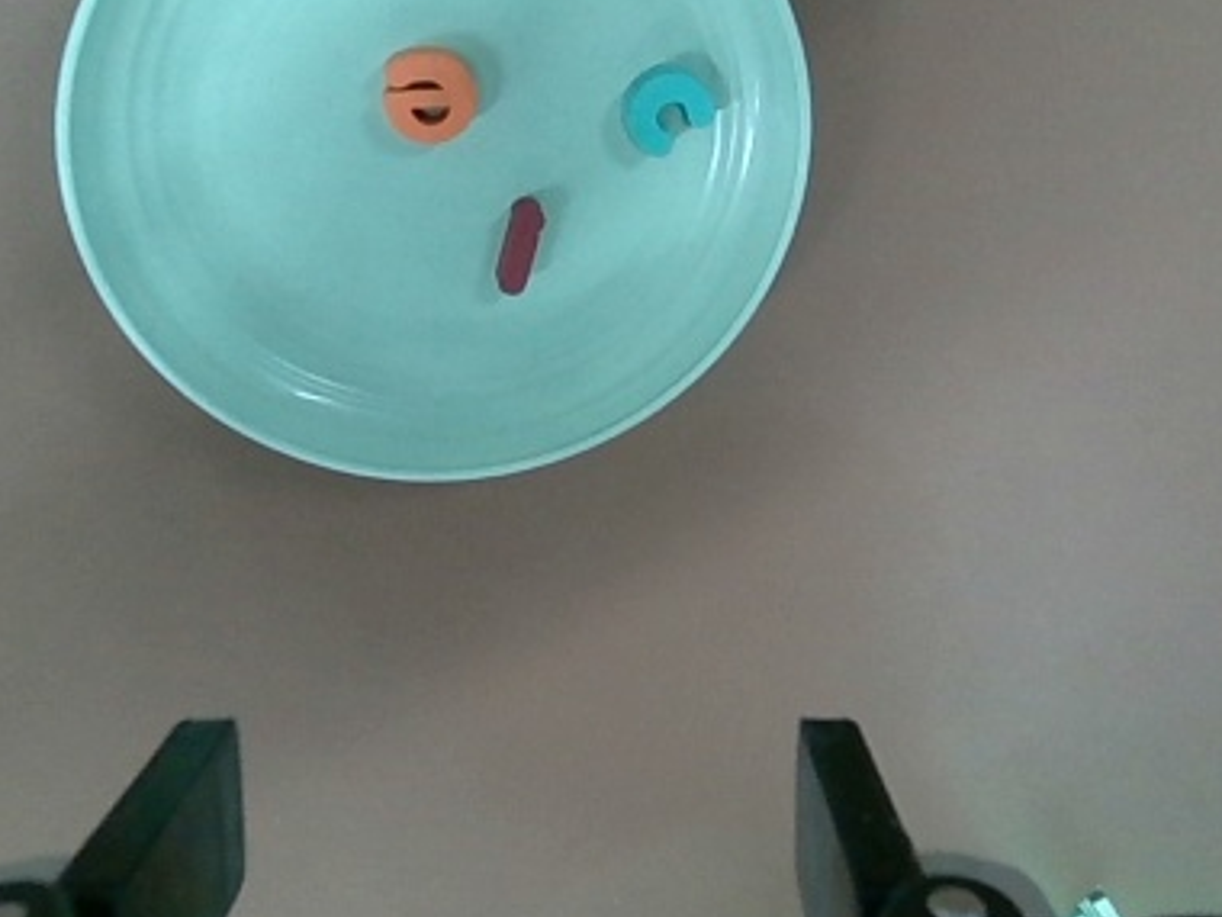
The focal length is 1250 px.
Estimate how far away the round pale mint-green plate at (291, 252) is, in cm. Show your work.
Physical size ≈ 19.5 cm
Opposite edges: (59, 125), (808, 125)
Apparent size = 808 - 59 = 749 px
Distance from the camera = focal length × physical size / apparent size = 1250 × 19.5 / 749 = 32.5 cm
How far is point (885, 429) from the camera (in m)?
0.427
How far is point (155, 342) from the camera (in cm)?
34.0
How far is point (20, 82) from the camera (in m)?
0.327
